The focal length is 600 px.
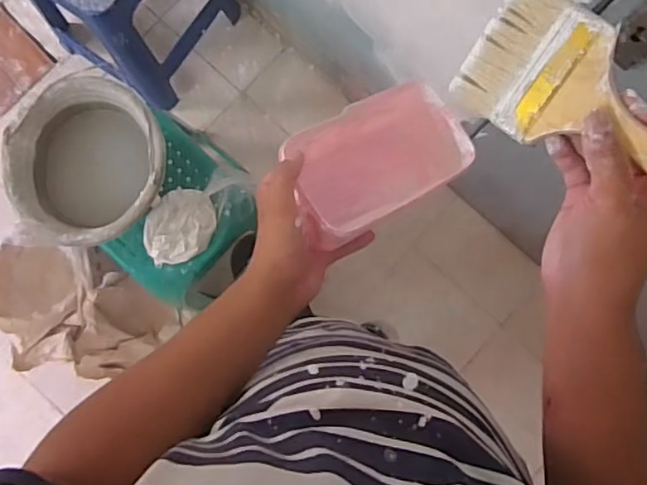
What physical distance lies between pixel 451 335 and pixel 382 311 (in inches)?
7.17

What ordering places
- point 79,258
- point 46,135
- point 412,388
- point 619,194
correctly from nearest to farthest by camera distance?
point 619,194, point 412,388, point 46,135, point 79,258

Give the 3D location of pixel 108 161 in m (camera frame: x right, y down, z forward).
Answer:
(-0.374, -0.142, 1.032)

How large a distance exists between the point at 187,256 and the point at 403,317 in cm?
67.7

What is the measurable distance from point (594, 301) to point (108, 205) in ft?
2.864

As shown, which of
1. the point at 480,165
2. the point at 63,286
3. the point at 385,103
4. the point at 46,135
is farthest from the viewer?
the point at 480,165

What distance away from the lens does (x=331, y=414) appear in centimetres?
39.1

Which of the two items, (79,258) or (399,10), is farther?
(79,258)

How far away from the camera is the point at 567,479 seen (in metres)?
0.428

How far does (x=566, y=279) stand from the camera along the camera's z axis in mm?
399

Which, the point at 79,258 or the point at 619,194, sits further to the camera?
the point at 79,258

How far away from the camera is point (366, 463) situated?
1.158 feet

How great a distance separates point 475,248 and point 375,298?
286mm

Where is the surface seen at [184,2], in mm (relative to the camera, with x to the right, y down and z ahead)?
(-378, -654, 1584)

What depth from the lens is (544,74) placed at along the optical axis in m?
0.404

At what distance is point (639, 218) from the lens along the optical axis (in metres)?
0.369

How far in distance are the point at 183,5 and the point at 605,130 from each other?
1454mm

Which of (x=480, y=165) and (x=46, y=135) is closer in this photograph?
(x=46, y=135)

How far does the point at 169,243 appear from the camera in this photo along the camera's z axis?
1041mm

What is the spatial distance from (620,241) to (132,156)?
0.872 meters

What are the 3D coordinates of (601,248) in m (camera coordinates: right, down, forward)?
(0.175, 0.004, 0.375)

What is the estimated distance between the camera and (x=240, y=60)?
62.03 inches

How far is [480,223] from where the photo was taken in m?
1.513
